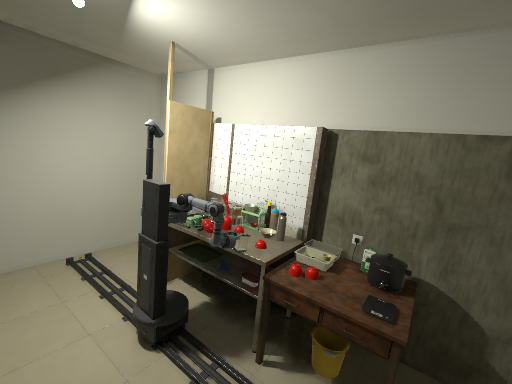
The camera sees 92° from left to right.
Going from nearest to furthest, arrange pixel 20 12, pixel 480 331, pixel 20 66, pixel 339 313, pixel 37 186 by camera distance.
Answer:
1. pixel 339 313
2. pixel 480 331
3. pixel 20 12
4. pixel 20 66
5. pixel 37 186

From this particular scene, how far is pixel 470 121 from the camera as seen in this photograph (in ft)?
5.582

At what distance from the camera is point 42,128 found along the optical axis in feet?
8.922

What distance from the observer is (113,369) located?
67.57 inches

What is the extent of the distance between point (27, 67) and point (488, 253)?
437.8 cm

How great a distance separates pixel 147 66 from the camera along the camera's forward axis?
330.2 cm

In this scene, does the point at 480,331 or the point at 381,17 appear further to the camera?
the point at 480,331

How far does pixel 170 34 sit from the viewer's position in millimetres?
2235

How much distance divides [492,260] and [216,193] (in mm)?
2516

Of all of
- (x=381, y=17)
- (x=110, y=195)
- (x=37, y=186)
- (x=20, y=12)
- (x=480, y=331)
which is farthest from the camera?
(x=110, y=195)

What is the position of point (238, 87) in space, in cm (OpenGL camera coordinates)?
(-20.4, 121.6, -286.7)

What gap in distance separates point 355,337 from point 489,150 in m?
1.507

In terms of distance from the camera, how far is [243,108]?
9.335 feet

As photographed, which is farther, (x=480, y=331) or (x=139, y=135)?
(x=139, y=135)

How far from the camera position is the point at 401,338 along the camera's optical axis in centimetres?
128.7

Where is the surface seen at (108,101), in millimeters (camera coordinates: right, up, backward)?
(-1911, 1173, -3194)

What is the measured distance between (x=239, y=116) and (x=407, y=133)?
173.6cm

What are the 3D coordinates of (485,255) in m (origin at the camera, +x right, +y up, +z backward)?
(1.579, -0.437, -1.696)

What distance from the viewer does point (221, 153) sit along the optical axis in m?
2.910

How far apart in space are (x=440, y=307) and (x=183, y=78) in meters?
3.768

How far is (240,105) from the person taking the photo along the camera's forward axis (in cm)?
286.8

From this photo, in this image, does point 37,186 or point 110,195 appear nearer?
point 37,186

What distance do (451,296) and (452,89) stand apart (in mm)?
1502
